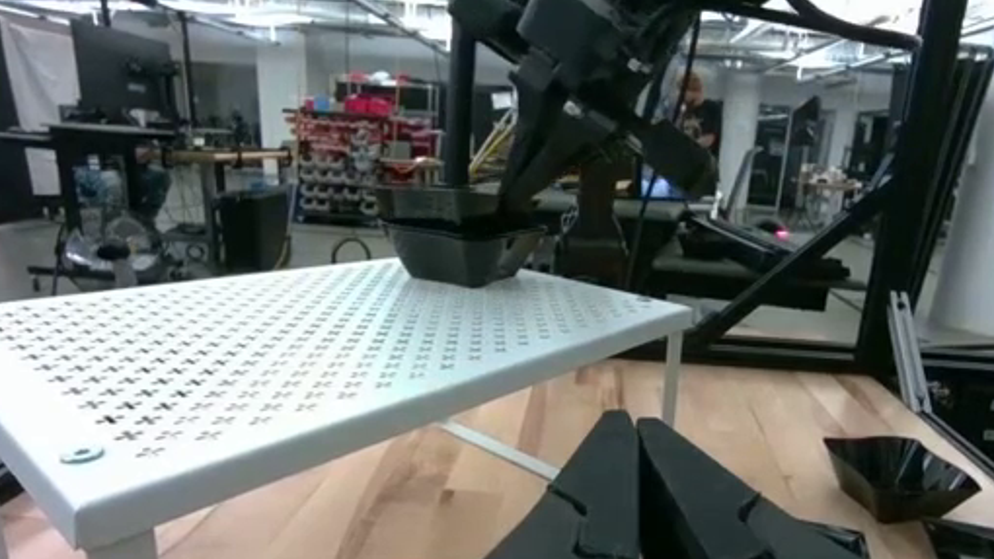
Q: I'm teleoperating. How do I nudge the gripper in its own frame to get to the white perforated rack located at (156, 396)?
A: Left: 16.0 centimetres / down: 4.0 centimetres / forward: 10.1 centimetres.
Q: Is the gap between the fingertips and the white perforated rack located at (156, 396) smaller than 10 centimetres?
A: No.
